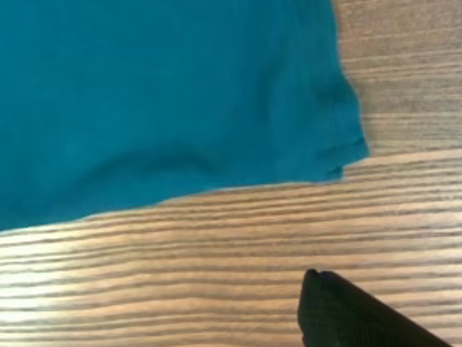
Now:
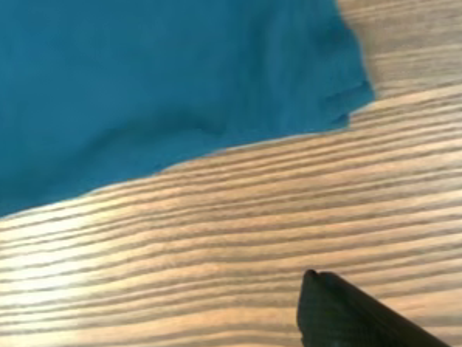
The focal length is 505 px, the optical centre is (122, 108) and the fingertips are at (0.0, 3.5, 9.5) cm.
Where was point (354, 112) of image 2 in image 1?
[347, 166]
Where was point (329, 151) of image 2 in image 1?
[320, 200]
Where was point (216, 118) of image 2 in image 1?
[215, 158]
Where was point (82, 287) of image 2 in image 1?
[65, 310]
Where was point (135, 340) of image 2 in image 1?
out of view
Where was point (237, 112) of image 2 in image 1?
[237, 155]
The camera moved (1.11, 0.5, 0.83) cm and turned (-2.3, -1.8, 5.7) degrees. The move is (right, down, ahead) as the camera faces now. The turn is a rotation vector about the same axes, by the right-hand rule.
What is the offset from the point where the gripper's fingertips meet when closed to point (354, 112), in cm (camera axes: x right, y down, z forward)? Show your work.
In image 1: (347, 166)
Lens distortion: small
Corrected for the turn = (347, 166) rotated by (2.3, 1.8, -5.7) degrees = (369, 123)
Disparity in x = 369 - 354 = 15 px
Pixels from centre = 369 - 122 = 247 px
Depth = (focal length * move right - pixels from centre * move ahead) / disparity = (505 * 1.11 - 247 * 0.83) / 15 = (560.55 - 205.01) / 15 = 355.54 / 15 = 23.7 cm
Right of the camera = (x - centre x) * depth / focal length = (354 - 122) * 23.7 / 505 = 10.9 cm
Down from the camera = (y - centre y) * depth / focal length = (112 - 108) * 23.7 / 505 = 0.2 cm
From the fingertips = (right, down, depth) - fingertips = (10.9, 0.2, 23.7) - (0.0, 3.5, 9.5) = (10.9, -3.3, 14.2) cm
Would the fingertips close on that exact spot? no
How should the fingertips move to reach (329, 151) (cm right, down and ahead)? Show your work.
In image 1: (320, 200)
Lens distortion: small
Corrected for the turn = (320, 200) rotated by (2.3, 1.8, -5.7) degrees = (345, 159)
Disparity in x = 345 - 329 = 16 px
Pixels from centre = 345 - 122 = 223 px
Depth = (focal length * move right - pixels from centre * move ahead) / disparity = (505 * 1.11 - 223 * 0.83) / 16 = (560.55 - 185.09) / 16 = 375.46 / 16 = 23.5 cm
Right of the camera = (x - centre x) * depth / focal length = (329 - 122) * 23.5 / 505 = 9.6 cm
Down from the camera = (y - centre y) * depth / focal length = (151 - 108) * 23.5 / 505 = 2.0 cm
From the fingertips = (right, down, depth) - fingertips = (9.6, 2.0, 23.5) - (0.0, 3.5, 9.5) = (9.6, -1.5, 14.0) cm
Would the fingertips close on that exact spot? no
